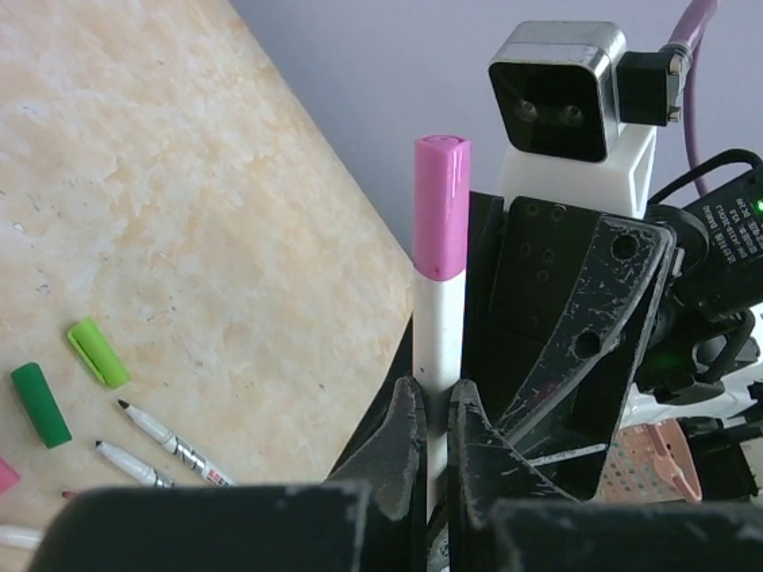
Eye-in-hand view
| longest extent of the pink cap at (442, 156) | 3.1 cm. |
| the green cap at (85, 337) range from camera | 28.4 cm. |
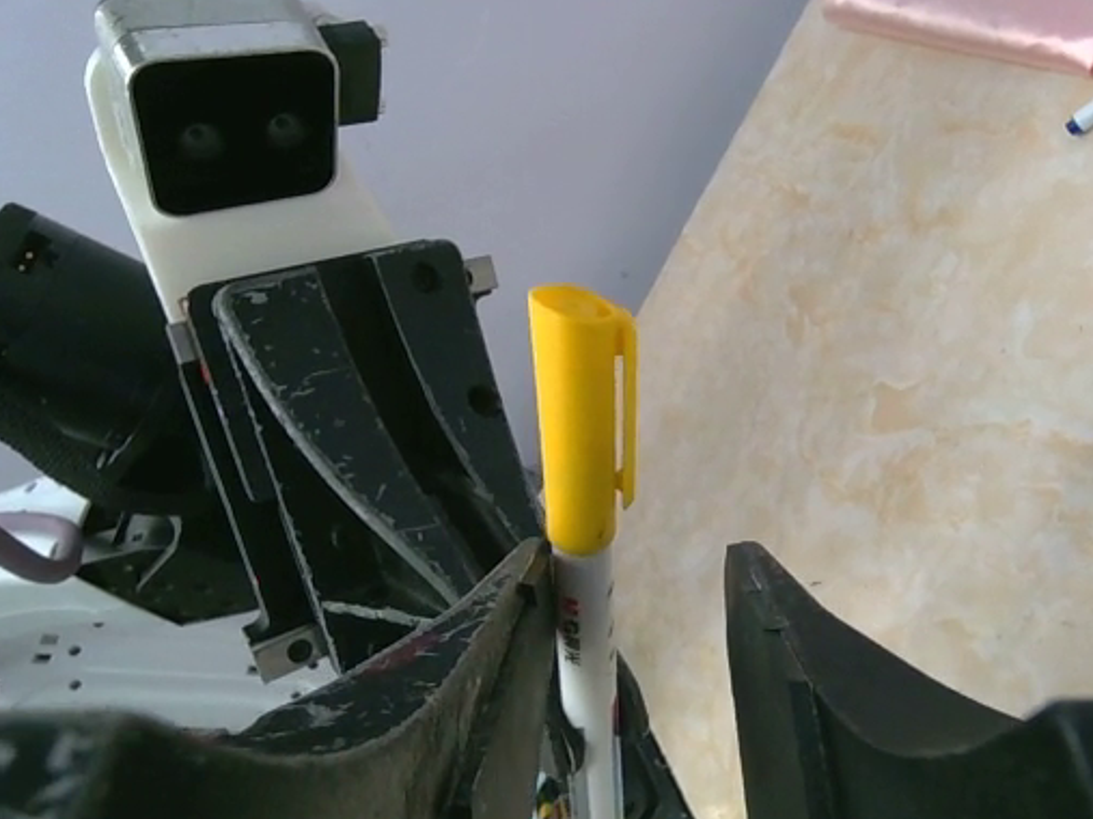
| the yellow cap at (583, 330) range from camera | 11.1 cm. |
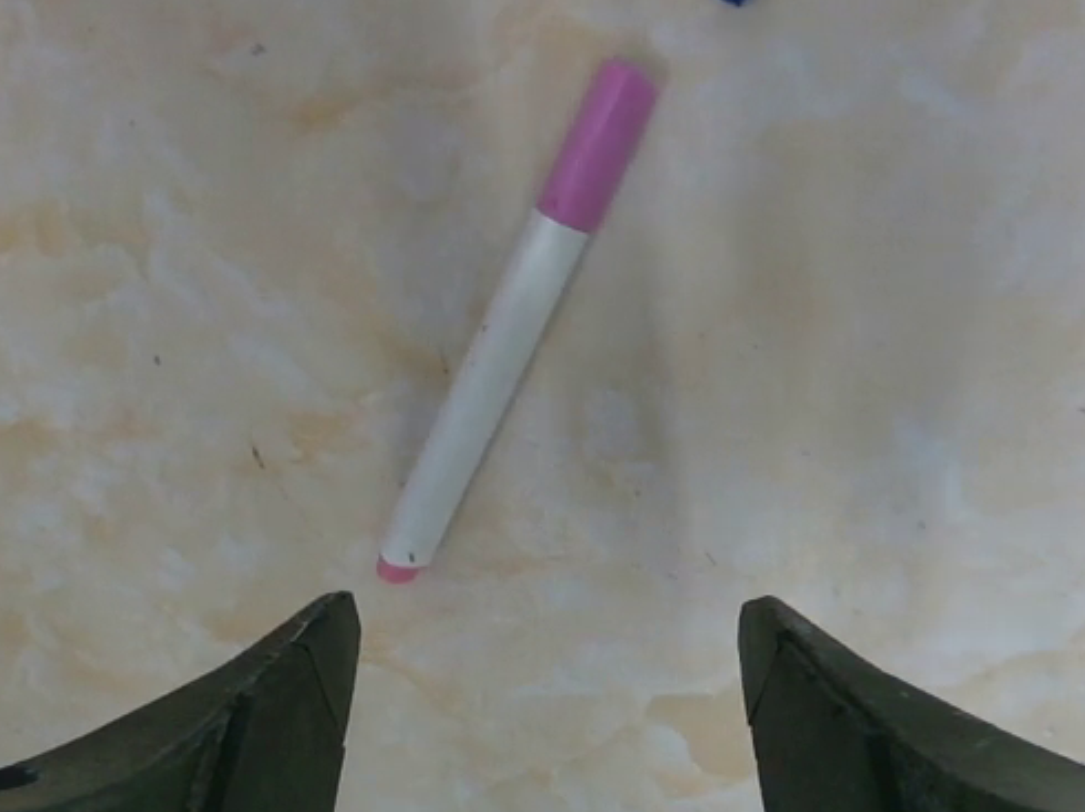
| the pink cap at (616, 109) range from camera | 16.4 cm. |
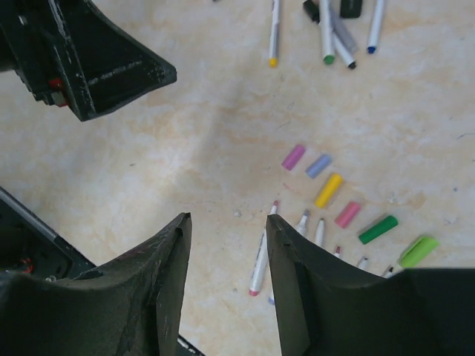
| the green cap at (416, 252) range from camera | 29.1 cm. |
